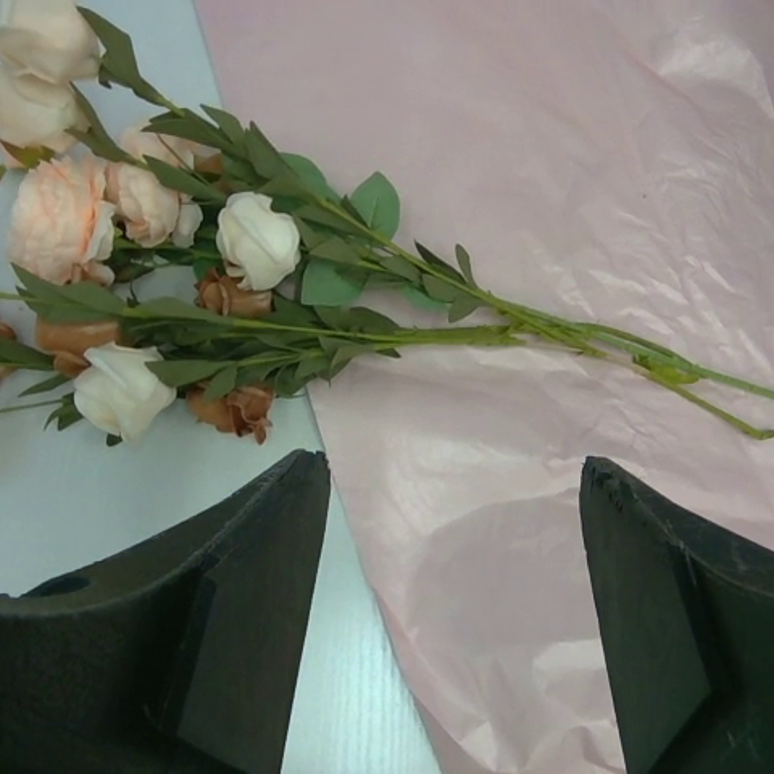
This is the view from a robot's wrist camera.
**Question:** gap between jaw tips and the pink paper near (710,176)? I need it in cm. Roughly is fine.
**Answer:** ~40 centimeters

